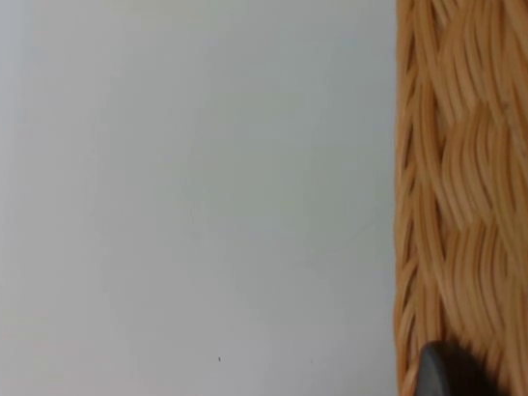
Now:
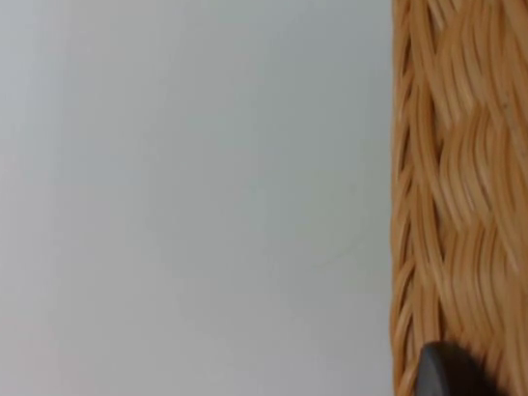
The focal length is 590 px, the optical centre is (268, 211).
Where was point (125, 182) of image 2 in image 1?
[2, 74]
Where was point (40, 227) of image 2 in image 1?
out of view
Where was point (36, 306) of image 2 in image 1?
out of view
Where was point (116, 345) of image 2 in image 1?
[5, 255]
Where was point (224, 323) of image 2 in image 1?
[128, 228]
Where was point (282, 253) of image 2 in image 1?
[190, 153]
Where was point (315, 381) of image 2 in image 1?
[230, 284]
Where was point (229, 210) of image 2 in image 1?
[128, 106]
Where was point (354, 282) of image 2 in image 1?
[270, 182]
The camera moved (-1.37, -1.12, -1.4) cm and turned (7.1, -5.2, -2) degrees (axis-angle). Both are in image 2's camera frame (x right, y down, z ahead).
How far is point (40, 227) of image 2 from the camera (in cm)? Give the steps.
In image 1: out of view, so can't triangulate
Depth ≈ 20.4 cm
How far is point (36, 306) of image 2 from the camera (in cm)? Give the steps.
In image 1: out of view, so can't triangulate
Depth ≈ 19.9 cm
